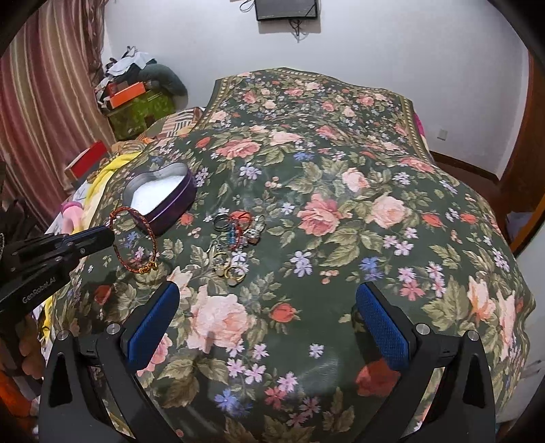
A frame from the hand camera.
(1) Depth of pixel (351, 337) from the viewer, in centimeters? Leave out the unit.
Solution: 11.1
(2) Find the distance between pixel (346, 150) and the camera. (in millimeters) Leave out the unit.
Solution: 260
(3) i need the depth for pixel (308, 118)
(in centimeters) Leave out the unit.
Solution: 43.2
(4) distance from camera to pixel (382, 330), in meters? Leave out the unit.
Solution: 0.074
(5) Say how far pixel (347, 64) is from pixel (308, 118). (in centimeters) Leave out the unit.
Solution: 114.2
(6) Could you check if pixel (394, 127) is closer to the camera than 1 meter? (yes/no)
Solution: yes
